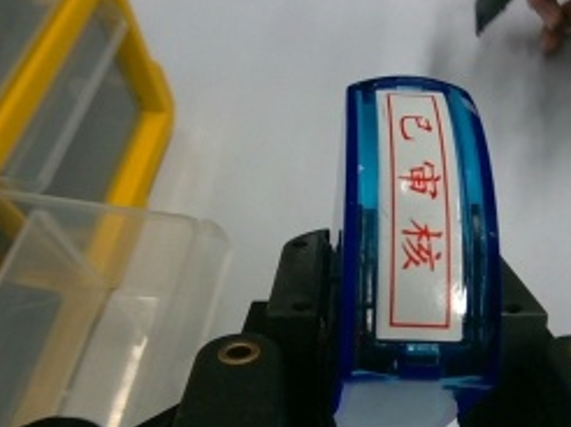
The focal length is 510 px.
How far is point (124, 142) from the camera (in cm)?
30.1
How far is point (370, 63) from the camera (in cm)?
37.9
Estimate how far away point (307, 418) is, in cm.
8.4
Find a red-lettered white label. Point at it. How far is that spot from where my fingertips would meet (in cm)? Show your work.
Where the fingertips would meet: pixel (379, 291), depth ≈ 11.4 cm
Red-lettered white label: pixel (421, 309), depth ≈ 7.0 cm
Ahead = object depth − fingertip depth = 7.0 − 11.4 = -4.4 cm
Right of the fingertips ≈ 0.2 cm
Down from the fingertips ≈ 0.0 cm
Straight-line distance = √(ahead² + right² + down²) = √((-4.4)² + 0.2² + 0.0²) = 4.4 cm
